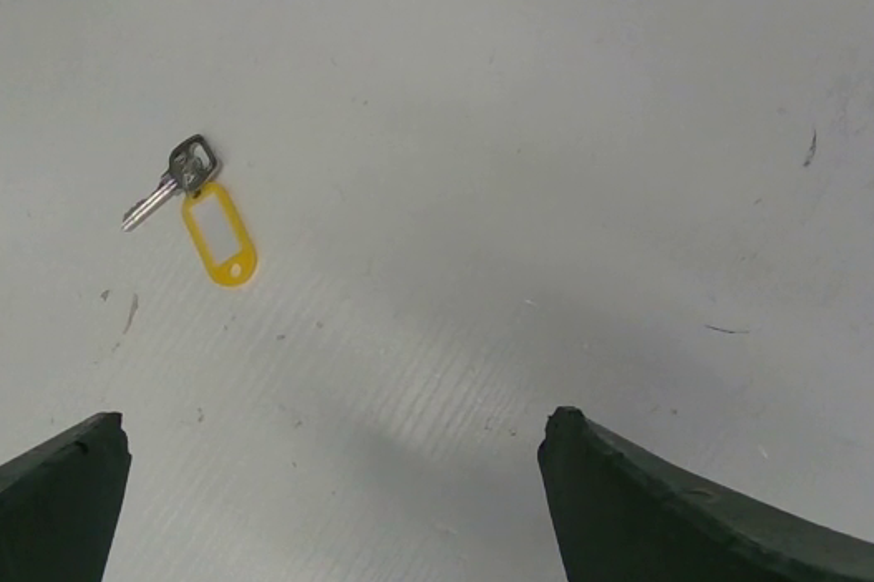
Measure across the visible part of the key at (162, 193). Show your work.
True span: about 5.3 cm
Endpoints: (125, 231), (210, 147)
Apparent span = sqrt((210 - 125)^2 + (231 - 147)^2) = 120 px
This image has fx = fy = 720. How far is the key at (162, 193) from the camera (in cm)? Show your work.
Distance from the camera = focal length * true span / apparent span = 720 * 5.3 / 120 = 31.8 cm
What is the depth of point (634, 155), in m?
0.259
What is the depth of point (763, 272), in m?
0.242
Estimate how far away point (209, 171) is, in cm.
30.5
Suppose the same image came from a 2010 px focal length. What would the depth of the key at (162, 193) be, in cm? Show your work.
Distance from the camera = focal length * true span / apparent span = 2010 * 5.3 / 120 = 88.8 cm
